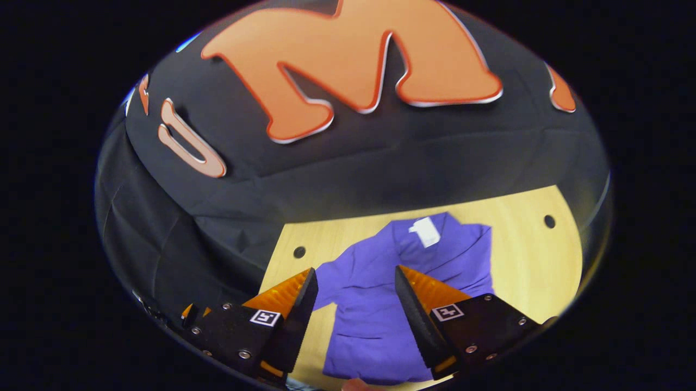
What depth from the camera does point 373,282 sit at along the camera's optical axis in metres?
0.392

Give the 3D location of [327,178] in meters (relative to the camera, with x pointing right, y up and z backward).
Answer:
(-0.047, 0.055, -0.365)

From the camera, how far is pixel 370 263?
1.438ft

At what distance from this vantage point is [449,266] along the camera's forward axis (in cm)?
34.0

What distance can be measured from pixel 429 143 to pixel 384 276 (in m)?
0.353

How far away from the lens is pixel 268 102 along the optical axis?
192mm

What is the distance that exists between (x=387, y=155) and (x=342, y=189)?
0.502 ft

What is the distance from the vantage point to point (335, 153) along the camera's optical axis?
0.294 meters

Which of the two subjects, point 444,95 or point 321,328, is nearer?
point 444,95

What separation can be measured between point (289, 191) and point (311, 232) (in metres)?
0.259

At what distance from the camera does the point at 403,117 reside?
0.212 meters

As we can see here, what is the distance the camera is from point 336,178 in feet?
1.192

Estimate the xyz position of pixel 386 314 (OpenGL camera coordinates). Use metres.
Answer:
(0.083, -0.287, -0.301)

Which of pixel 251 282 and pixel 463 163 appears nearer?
pixel 463 163

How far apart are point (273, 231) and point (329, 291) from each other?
0.381 metres

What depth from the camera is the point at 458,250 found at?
36.5 centimetres

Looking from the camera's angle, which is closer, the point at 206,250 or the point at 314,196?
the point at 314,196

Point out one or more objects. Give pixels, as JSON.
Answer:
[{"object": "wooden table", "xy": [533, 245]}]
